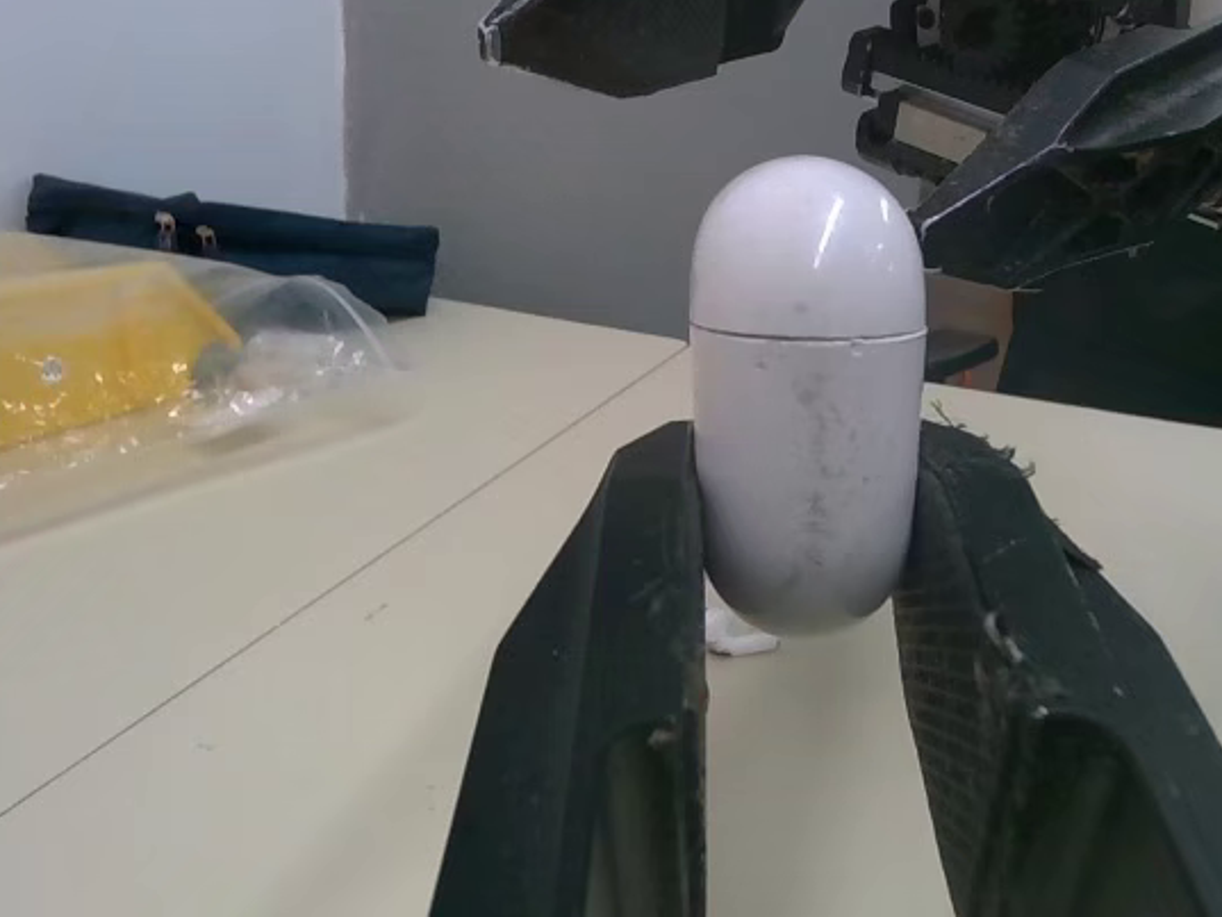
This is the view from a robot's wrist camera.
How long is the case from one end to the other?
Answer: 4.3 cm.
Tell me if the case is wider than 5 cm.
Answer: No.
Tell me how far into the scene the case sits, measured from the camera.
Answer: 7.5 cm.
